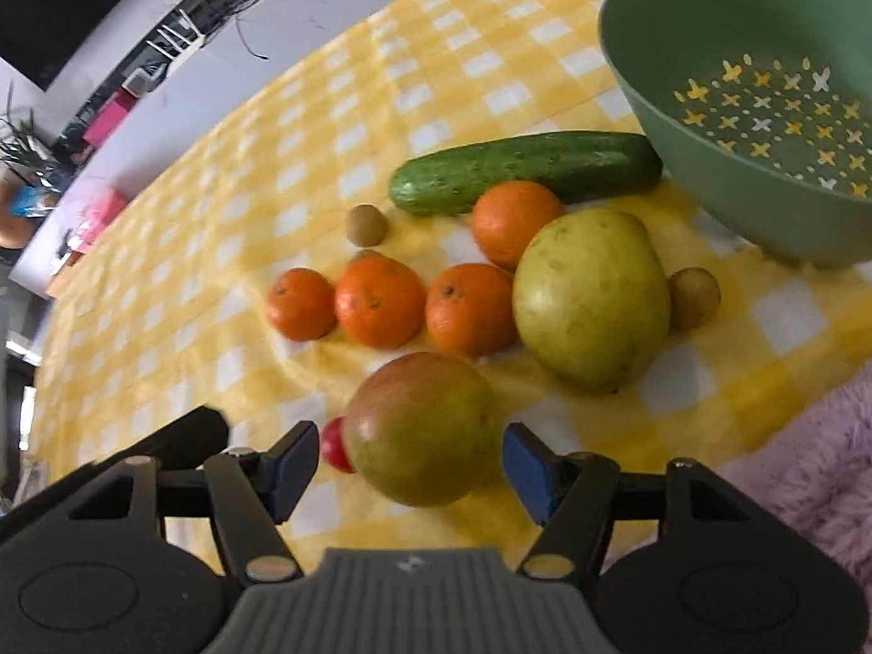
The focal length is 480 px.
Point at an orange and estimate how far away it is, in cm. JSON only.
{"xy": [511, 212], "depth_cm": 20.2}
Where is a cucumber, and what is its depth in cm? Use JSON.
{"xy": [581, 166], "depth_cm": 20.7}
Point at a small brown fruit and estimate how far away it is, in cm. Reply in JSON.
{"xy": [693, 289], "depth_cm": 16.3}
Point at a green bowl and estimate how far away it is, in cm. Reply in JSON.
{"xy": [766, 67], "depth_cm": 19.7}
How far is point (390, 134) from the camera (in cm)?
34.2
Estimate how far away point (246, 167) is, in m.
0.44
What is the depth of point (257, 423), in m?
0.28
